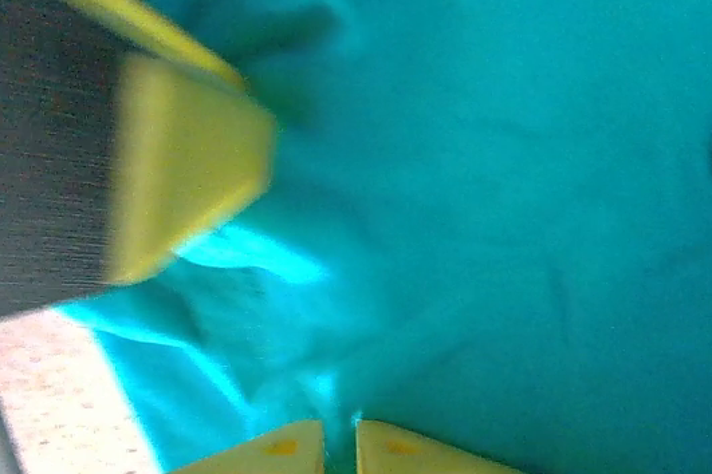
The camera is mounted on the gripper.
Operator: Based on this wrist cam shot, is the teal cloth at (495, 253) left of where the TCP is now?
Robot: No.
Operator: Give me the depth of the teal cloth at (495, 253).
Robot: Roughly 8.7 centimetres from the viewpoint.
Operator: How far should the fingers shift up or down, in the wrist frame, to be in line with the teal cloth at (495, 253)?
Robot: 3.3 centimetres up in the tool frame.
